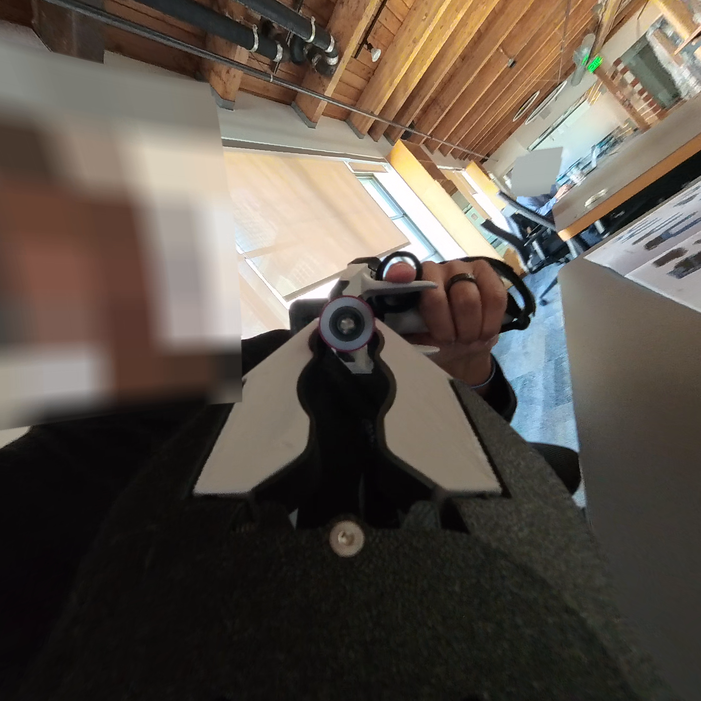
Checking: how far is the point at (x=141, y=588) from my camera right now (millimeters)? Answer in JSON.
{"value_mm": 49}
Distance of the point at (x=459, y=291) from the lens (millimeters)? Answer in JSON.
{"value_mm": 209}
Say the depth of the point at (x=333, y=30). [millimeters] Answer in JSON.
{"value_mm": 2882}
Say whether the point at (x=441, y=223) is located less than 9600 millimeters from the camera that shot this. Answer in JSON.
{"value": true}
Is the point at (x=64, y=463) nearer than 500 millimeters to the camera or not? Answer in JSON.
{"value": true}
